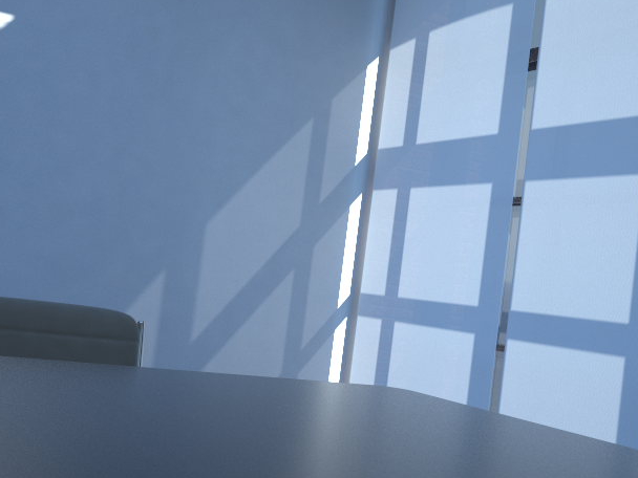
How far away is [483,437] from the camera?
66.2 inches

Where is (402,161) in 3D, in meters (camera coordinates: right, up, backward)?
(0.48, 0.44, -5.39)

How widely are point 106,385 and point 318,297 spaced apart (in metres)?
3.86

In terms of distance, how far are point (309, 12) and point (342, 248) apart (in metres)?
1.42

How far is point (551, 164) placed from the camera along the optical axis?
4.37 meters

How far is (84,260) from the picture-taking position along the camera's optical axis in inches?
189

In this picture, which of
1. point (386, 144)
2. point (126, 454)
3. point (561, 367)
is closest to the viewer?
point (126, 454)

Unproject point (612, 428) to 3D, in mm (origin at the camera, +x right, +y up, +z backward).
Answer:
(1192, -772, -3873)

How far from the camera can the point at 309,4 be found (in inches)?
216

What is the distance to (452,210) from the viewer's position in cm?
494

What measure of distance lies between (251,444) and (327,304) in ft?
14.1

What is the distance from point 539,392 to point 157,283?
2.07 meters

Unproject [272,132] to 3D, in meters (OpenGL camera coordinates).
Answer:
(-0.27, 0.62, -5.36)

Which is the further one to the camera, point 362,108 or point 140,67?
point 362,108

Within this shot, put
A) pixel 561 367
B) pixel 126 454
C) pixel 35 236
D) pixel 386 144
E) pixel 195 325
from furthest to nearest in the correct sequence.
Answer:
1. pixel 386 144
2. pixel 195 325
3. pixel 35 236
4. pixel 561 367
5. pixel 126 454

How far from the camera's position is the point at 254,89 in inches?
209

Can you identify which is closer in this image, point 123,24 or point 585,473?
point 585,473

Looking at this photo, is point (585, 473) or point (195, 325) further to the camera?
point (195, 325)

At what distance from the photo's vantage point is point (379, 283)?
5417mm

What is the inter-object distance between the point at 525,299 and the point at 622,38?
1236 millimetres

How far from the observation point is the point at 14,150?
181 inches

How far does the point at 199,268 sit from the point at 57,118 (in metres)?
1.13

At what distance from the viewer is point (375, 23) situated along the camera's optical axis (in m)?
5.72
